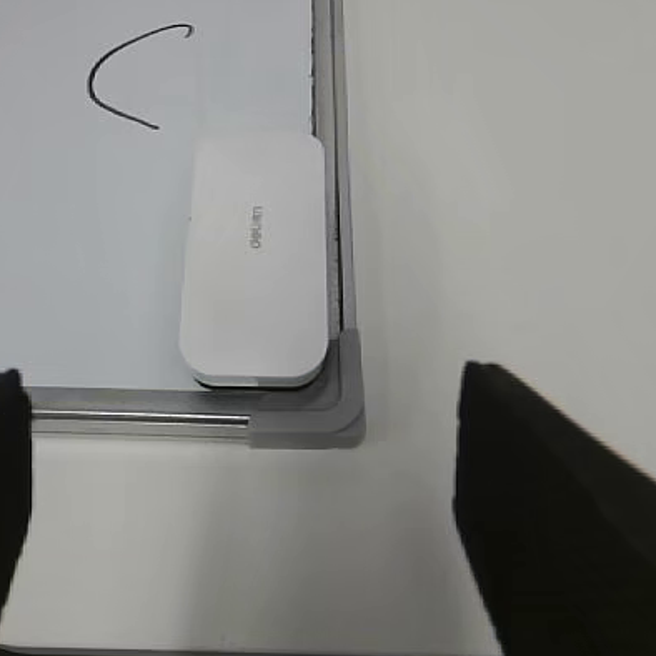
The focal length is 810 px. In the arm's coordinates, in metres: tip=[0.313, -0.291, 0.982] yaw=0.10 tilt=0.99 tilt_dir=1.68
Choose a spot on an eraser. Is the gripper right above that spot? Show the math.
Eraser: pixel (253, 258)
Where the gripper would land: (237, 627)
Gap right in the picture ≈ 0.008 m
Gap up in the picture ≈ 0.142 m
Picture right, in the arm's axes = (cos(yaw), sin(yaw)) = (cos(0.10), sin(0.10)) = (0.995, 0.100)
Picture up, in the arm's axes = (-sin(yaw), cos(yaw)) = (-0.100, 0.995)
Move = gap right · picture right + gap up · picture up = 0.008 · (0.995, 0.100) + 0.142 · (-0.100, 0.995) = (-0.006, 0.142) m
Target = tip + move = (0.313, -0.291) + (-0.006, 0.142) = (0.307, -0.149) m
Distance to move = √((-0.006)² + 0.142²) = 0.142 m
Lined up (within 0.02 m)? 0.142 ≥ 0.02, so no
